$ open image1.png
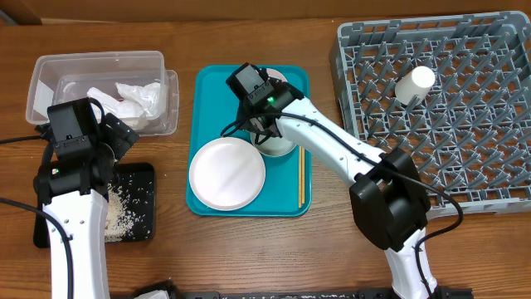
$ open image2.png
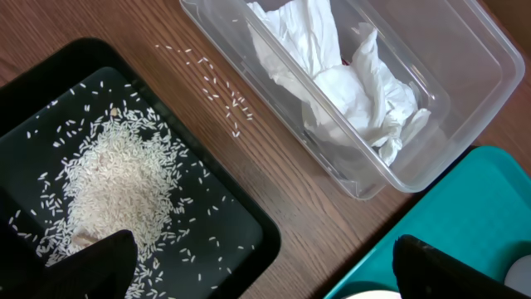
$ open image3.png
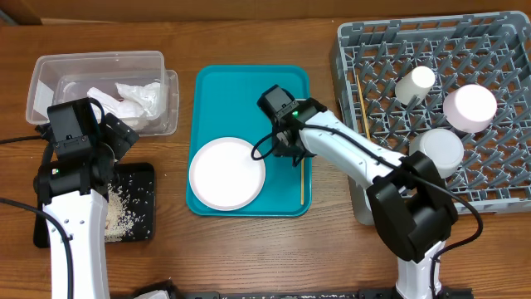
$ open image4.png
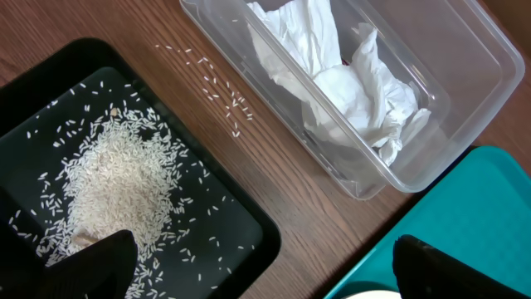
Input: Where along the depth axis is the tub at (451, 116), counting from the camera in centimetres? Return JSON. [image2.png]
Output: {"result_cm": 33.0}
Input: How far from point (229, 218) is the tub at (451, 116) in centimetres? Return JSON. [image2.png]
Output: {"result_cm": 29.5}
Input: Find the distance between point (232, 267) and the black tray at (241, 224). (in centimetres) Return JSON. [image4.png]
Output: {"result_cm": 4.3}
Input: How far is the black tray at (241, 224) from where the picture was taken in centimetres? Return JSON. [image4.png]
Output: {"result_cm": 28.4}
